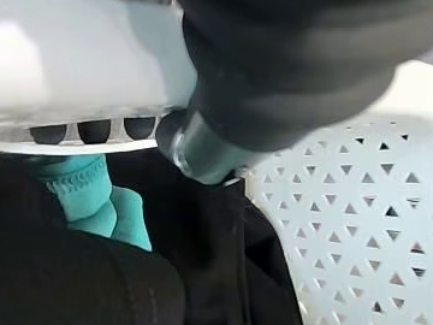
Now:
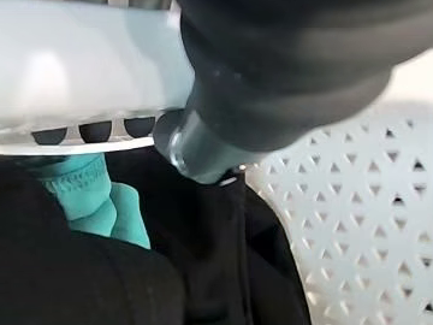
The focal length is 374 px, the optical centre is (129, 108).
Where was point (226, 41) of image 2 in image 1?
on the gripper
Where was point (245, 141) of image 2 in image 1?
on the gripper
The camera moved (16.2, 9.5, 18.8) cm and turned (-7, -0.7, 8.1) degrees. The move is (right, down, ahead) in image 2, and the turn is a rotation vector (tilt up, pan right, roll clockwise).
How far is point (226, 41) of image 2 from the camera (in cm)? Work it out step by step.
Same point in image 1: it moves with the camera, so can't triangulate
Depth ~ 6.8 cm
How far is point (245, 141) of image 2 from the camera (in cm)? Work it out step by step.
Same point in image 1: it moves with the camera, so can't triangulate
Depth ~ 9.1 cm
